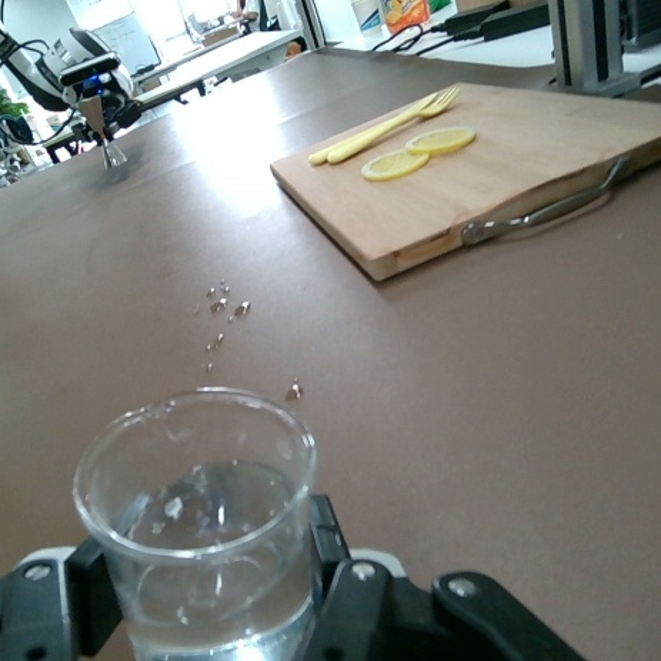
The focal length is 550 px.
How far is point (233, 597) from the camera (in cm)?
12.0
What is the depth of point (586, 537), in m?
0.175
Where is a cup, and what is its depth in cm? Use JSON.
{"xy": [193, 487], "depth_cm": 15.7}
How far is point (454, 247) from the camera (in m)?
0.351
